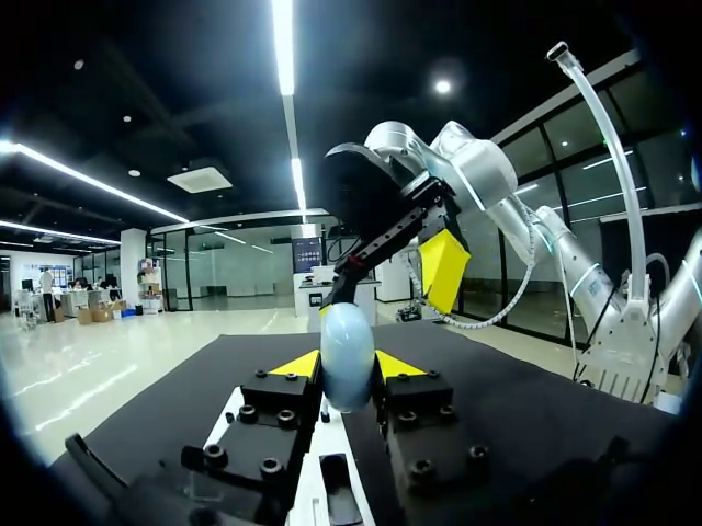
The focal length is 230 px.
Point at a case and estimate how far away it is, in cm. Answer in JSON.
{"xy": [346, 361], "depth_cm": 9.7}
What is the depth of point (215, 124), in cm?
205.9
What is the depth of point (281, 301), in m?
4.750
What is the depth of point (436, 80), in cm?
171.8
